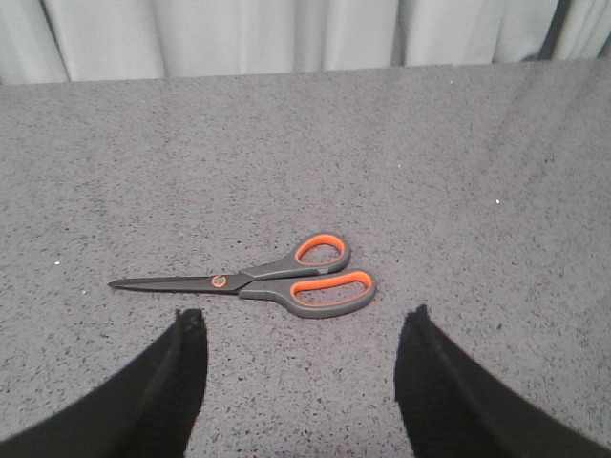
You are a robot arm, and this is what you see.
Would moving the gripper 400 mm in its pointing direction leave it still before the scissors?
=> no
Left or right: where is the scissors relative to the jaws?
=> Left, no doubt.
